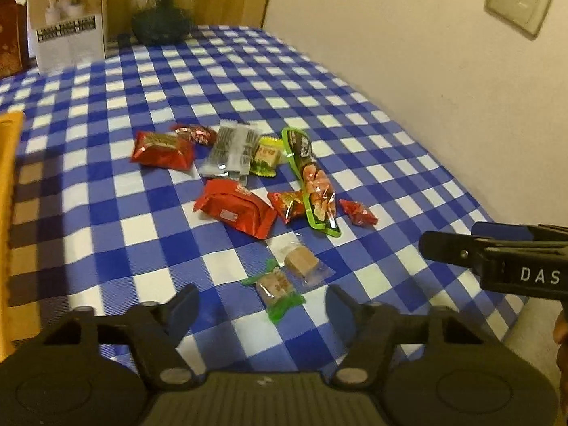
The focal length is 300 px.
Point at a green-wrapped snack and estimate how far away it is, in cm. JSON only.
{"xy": [277, 293], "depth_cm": 20.3}
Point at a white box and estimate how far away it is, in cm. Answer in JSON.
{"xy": [66, 0], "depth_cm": 31.3}
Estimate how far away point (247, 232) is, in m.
0.24
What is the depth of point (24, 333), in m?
0.15
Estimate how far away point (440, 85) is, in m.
0.36
